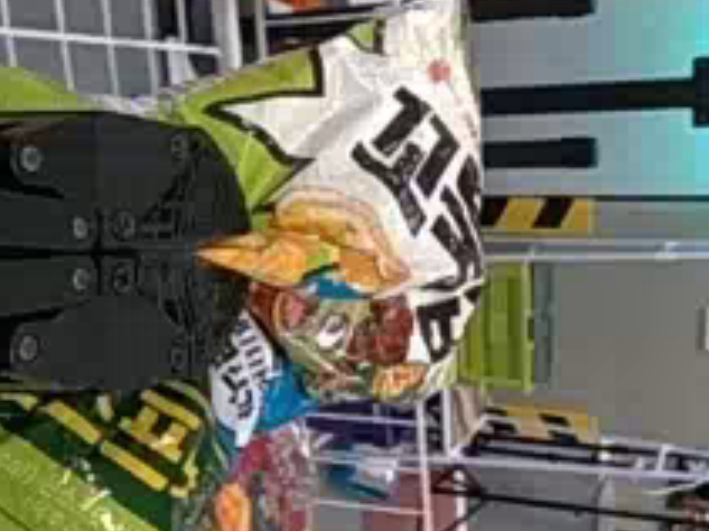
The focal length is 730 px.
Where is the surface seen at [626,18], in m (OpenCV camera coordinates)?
(0.704, -0.645, 1.786)

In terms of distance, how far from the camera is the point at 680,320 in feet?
6.186

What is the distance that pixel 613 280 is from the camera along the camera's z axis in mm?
1953

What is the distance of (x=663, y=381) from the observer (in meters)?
1.936

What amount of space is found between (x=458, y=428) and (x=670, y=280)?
0.704 metres

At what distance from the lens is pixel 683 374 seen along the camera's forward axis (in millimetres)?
1908

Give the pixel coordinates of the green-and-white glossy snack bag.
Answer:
[431, 146]

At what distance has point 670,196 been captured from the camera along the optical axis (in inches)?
72.40

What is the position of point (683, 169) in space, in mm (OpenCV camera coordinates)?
(873, -256, 1812)

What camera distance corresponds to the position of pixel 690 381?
6.240 ft

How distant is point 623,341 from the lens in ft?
6.465

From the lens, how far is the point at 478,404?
2.025 metres
